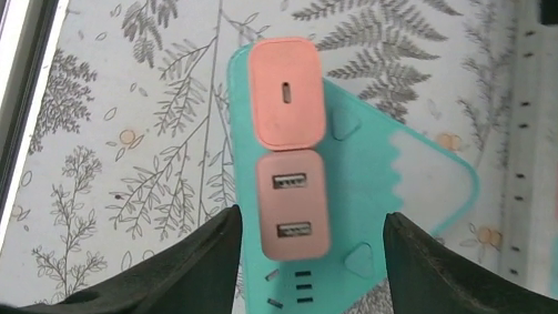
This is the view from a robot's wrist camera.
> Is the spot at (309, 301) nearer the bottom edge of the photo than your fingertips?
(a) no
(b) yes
b
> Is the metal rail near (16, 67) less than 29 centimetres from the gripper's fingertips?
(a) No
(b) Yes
b
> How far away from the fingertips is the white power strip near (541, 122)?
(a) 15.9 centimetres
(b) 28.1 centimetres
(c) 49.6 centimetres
a
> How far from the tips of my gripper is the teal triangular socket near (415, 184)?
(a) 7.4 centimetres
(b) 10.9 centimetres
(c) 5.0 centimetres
a
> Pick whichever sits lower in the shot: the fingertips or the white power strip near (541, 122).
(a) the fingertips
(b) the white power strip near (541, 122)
a
